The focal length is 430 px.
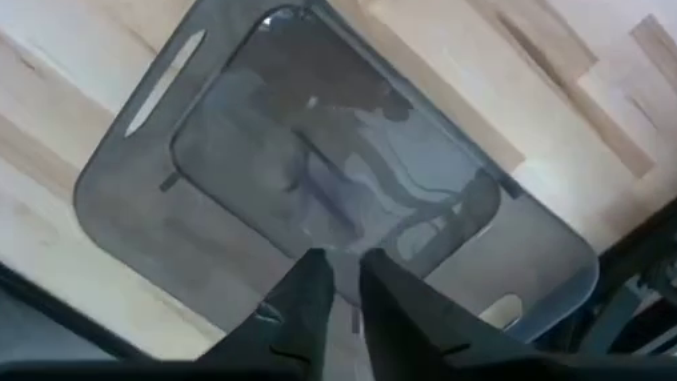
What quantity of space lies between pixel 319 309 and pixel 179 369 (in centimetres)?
4.1

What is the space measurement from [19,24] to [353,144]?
0.194 metres

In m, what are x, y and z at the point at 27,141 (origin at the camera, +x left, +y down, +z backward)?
(0.188, -0.029, -0.248)

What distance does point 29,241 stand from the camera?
0.900 feet

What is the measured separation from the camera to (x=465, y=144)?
0.811 feet

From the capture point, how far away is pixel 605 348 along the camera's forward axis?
0.860ft

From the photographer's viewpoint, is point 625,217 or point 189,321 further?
point 189,321

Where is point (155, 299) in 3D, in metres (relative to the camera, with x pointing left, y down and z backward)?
(0.127, 0.075, -0.292)

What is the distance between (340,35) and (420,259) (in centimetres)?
14.2

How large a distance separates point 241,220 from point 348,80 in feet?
0.352

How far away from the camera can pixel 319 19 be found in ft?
0.731

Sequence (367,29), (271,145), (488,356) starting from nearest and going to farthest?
(488,356), (367,29), (271,145)

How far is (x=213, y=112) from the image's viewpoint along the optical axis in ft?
0.797

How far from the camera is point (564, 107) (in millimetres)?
240

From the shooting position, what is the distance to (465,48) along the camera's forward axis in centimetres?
22.8

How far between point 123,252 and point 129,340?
0.075m

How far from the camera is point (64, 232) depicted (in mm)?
272

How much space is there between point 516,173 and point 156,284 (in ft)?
0.783

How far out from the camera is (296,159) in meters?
0.252

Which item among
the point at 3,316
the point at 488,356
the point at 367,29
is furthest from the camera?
the point at 3,316

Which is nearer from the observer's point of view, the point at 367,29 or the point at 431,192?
the point at 367,29

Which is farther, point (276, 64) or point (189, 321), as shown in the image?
point (189, 321)

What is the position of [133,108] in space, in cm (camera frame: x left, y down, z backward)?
(11.7, -4.7, -24.1)
